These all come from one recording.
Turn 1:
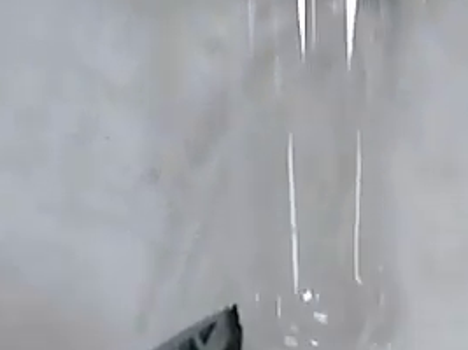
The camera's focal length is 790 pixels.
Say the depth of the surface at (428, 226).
Estimated at 196mm.

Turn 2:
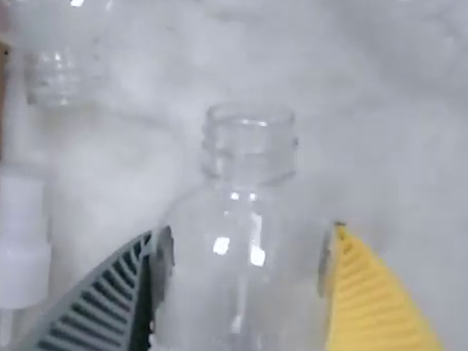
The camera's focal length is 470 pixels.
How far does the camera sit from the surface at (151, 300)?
It's 134mm away.

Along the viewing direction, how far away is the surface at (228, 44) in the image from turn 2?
I'd say 143mm.

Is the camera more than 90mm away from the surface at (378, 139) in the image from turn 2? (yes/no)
Yes

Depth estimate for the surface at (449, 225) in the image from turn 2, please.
It's roughly 139mm from the lens.

